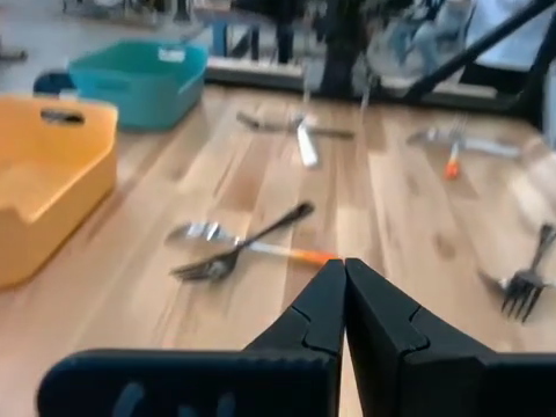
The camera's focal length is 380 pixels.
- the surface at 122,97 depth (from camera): 0.505 meters
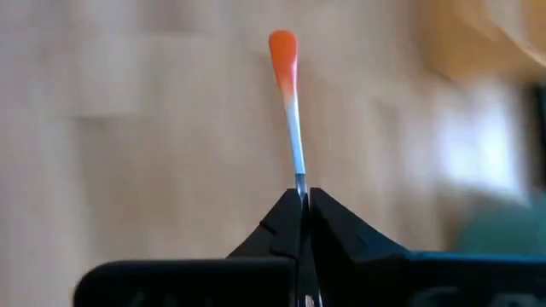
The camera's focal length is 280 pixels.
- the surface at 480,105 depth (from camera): 0.259 meters
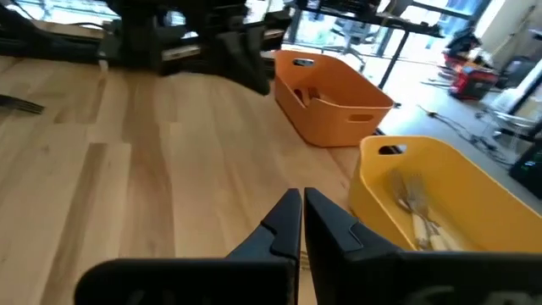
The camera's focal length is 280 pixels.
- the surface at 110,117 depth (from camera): 0.357 meters
